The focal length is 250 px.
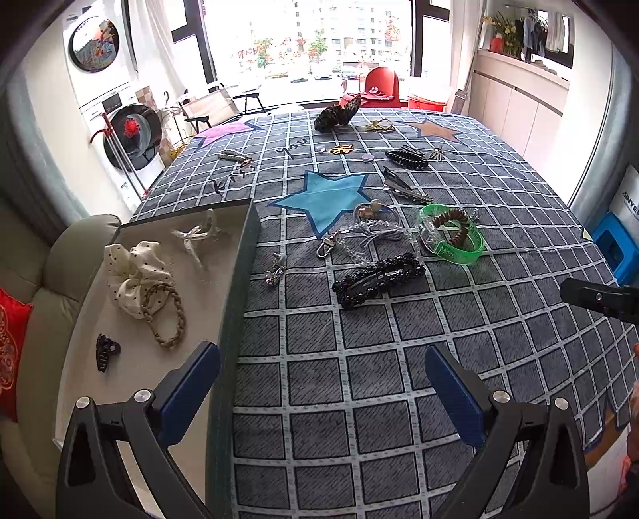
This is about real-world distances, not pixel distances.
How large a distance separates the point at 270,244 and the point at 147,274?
13.1 centimetres

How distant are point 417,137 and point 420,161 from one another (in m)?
0.112

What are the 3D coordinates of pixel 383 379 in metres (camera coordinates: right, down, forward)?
(0.044, 0.075, 0.161)

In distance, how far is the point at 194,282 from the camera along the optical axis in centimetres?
22.0

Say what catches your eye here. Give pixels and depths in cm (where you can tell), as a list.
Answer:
- black beaded barrette (378, 280): 20.4 cm
- dark scrunchie (338, 114): 40.1 cm
- shallow grey tray (236, 280): 18.5 cm
- black coil tie (405, 158)
- clear chain (360, 240)
- braided tan hair tie (166, 315)

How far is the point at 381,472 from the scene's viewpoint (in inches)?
4.72

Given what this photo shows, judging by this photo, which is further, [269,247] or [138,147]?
[138,147]

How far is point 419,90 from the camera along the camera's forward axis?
1444 mm

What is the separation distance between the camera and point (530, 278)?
0.196m

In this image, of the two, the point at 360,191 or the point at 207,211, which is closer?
the point at 207,211

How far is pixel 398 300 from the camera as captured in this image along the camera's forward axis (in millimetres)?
198

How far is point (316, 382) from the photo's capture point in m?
0.163

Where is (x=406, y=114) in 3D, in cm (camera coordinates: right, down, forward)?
(20.6, -38.8, 48.9)

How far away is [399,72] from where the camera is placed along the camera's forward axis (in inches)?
60.51

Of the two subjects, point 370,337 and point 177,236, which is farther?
point 177,236

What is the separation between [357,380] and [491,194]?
12.29 inches

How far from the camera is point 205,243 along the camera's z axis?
251 mm

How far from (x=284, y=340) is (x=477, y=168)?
0.390 meters
